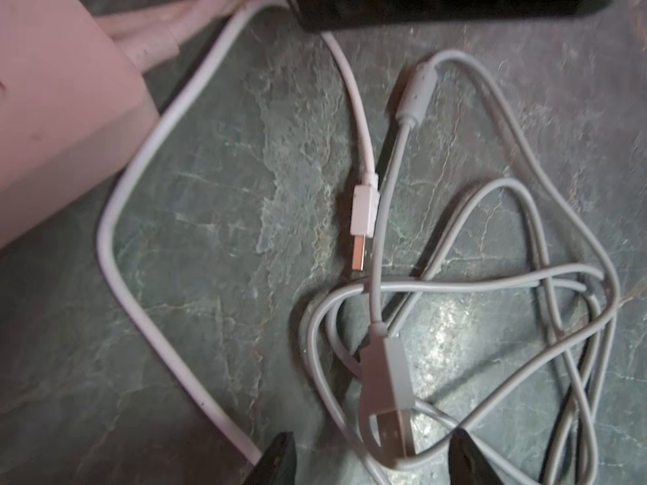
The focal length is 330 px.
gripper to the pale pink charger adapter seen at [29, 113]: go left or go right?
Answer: Relative to my fingers, the pale pink charger adapter seen at [29, 113] is on my left.
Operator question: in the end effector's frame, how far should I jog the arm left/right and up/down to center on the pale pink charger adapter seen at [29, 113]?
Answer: The in-plane displacement from the gripper axis to the pale pink charger adapter seen at [29, 113] amounts to 89 mm left and 80 mm up.
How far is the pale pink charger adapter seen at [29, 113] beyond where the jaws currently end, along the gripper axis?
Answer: Along the tool axis, the pale pink charger adapter seen at [29, 113] sits beyond the tool tip by 32 mm.
